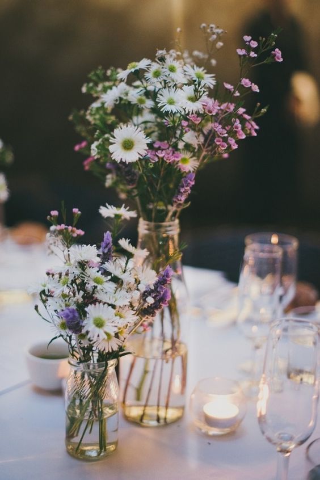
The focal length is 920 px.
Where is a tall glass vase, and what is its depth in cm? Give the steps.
Position in the image: (159, 341)
Edges: (152, 424), (168, 222)
Apparent size = sqrt((168 - 152)**2 + (424 - 222)**2) = 203 px
Actual size ~ 22.9 cm
Depth = focal length * actual size / apparent size = 920 * 22.9 / 203 = 103.8 cm
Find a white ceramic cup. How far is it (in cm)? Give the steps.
Position in the image: (47, 364)
Edges: (46, 389), (48, 341)
Apparent size = sqrt((48 - 46)**2 + (389 - 341)**2) = 48 px
Actual size ~ 5.7 cm
Depth = focal length * actual size / apparent size = 920 * 5.7 / 48 = 109.2 cm
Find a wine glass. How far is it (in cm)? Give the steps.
Position in the image: (259, 301)
Edges: (249, 395), (263, 245)
Apparent size = sqrt((263 - 249)**2 + (395 - 245)**2) = 151 px
Actual size ~ 18.9 cm
Depth = focal length * actual size / apparent size = 920 * 18.9 / 151 = 115.2 cm
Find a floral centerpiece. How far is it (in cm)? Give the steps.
Position in the image: (160, 177)
Edges: (146, 424), (177, 38)
Apparent size = sqrt((177 - 146)**2 + (424 - 38)**2) = 387 px
Actual size ~ 42.7 cm
Depth = focal length * actual size / apparent size = 920 * 42.7 / 387 = 101.5 cm
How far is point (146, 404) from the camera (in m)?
1.032
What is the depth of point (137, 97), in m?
1.000
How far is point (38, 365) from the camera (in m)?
1.077
